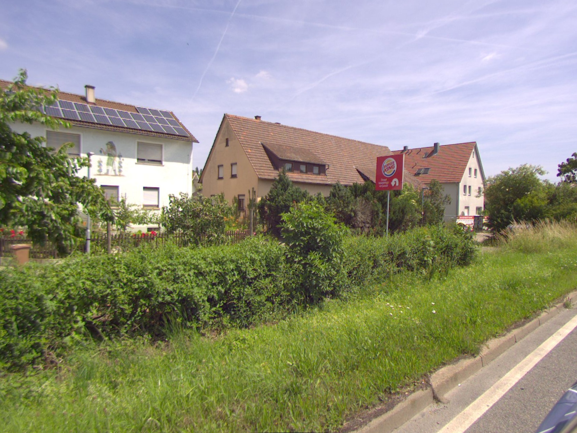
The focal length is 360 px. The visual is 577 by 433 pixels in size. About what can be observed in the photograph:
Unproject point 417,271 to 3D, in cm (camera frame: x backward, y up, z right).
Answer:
(-945, -140, 340)

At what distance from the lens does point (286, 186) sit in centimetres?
2604

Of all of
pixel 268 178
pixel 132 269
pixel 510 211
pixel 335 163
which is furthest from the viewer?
pixel 335 163

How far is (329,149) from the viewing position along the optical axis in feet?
126

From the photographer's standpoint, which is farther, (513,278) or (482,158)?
(482,158)

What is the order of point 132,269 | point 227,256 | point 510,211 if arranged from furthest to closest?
point 510,211 > point 227,256 > point 132,269

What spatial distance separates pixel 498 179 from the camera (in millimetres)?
25549

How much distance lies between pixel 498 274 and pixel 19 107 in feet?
29.0

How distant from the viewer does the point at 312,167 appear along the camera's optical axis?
32.9 m

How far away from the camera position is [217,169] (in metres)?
34.2

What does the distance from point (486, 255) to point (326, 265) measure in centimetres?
836

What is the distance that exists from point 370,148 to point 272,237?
131 feet

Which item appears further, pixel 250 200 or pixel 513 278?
pixel 250 200

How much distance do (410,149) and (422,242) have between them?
53.8 metres

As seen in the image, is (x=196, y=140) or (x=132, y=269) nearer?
(x=132, y=269)

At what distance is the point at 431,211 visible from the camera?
29021mm

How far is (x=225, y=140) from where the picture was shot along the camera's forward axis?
32986 mm

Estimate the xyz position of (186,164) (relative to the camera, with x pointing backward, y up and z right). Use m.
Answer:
(-25.13, 3.50, -7.12)

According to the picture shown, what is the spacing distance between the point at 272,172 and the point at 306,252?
76.7 feet

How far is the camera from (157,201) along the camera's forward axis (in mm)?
24041

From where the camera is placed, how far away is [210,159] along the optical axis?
35.2 m

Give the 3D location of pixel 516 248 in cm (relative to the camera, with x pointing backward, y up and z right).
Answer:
(-1499, -130, 962)

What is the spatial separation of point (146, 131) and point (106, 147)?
261 cm
